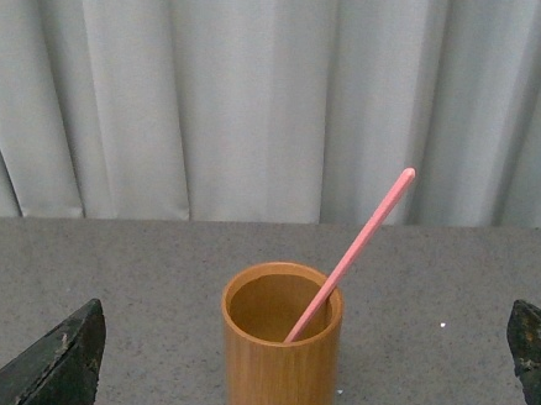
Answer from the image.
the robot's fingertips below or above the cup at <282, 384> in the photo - above
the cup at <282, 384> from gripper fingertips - 23.1 cm
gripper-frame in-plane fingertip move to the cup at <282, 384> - 0.8 cm right, 18.7 cm down
